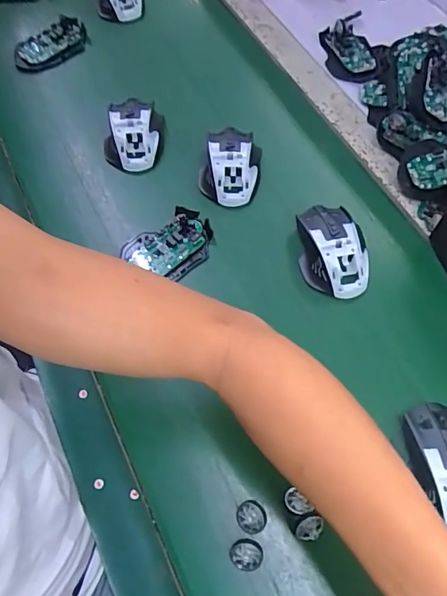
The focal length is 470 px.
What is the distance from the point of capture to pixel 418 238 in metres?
0.54

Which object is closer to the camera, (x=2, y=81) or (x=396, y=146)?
(x=396, y=146)

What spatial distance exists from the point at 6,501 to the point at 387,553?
258mm

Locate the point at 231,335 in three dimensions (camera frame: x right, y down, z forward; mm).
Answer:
(5, 25, 317)

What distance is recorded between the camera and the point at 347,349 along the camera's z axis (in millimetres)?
486

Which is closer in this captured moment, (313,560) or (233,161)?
(313,560)

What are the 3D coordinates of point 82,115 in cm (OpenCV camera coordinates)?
(-19.1, -24.6, 63.2)

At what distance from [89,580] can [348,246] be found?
1.448 ft

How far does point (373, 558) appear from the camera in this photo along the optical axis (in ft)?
0.84

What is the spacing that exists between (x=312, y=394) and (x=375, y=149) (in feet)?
1.39

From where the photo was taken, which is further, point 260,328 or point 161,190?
point 161,190

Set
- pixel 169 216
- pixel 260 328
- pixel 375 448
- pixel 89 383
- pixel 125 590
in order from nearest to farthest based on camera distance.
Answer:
pixel 375 448, pixel 260 328, pixel 125 590, pixel 89 383, pixel 169 216

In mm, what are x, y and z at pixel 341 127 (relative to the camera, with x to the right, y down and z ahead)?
(158, -227, 625)

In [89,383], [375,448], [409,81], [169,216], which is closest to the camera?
[375,448]

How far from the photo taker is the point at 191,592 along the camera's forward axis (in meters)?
0.39

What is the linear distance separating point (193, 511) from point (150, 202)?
1.116ft

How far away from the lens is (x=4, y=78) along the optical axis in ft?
2.24

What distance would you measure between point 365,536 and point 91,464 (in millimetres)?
266

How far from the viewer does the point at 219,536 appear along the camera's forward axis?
411 mm

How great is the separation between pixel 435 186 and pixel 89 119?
449mm

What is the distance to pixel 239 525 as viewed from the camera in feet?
1.35

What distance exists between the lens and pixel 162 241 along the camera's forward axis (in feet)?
1.74

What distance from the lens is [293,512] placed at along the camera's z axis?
400 millimetres
